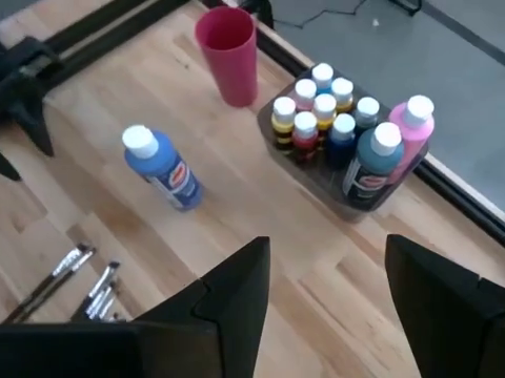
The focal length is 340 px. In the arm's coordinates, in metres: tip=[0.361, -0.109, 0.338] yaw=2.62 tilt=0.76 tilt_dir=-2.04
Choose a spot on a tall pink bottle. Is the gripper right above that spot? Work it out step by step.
Tall pink bottle: at (410, 116)
Spot straight below the gripper: (323, 313)
Error right in the image ≈ 0.091 m
Error up in the image ≈ 0.184 m
Image right, in the arm's axes = (cos(yaw), sin(yaw)) = (cos(2.62), sin(2.62)) = (-0.867, 0.498)
Image up, in the arm's axes = (-sin(yaw), cos(yaw)) = (-0.498, -0.867)
Move = error right · image right + error up · image up = 0.091 · (-0.867, 0.498) + 0.184 · (-0.498, -0.867) = (-0.171, -0.114) m
New position = tip + move = (0.361, -0.109) + (-0.171, -0.114) = (0.190, -0.223) m
Length of the move = √((-0.171)² + (-0.114)²) = 0.206 m
Lined up (within 0.02 m)? 0.206 ≥ 0.02, so no
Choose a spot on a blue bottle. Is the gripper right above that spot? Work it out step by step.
Blue bottle: at (153, 158)
Spot straight below the gripper: (323, 313)
Error right in the image ≈ -0.173 m
Error up in the image ≈ 0.140 m
Image right, in the arm's axes = (cos(yaw), sin(yaw)) = (cos(2.62), sin(2.62)) = (-0.867, 0.498)
Image up, in the arm's axes = (-sin(yaw), cos(yaw)) = (-0.498, -0.867)
Move = error right · image right + error up · image up = -0.173 · (-0.867, 0.498) + 0.140 · (-0.498, -0.867) = (0.080, -0.208) m
New position = tip + move = (0.361, -0.109) + (0.080, -0.208) = (0.441, -0.317) m
Length of the move = √(0.080² + (-0.208)²) = 0.223 m
Lined up (within 0.02 m)? 0.223 ≥ 0.02, so no
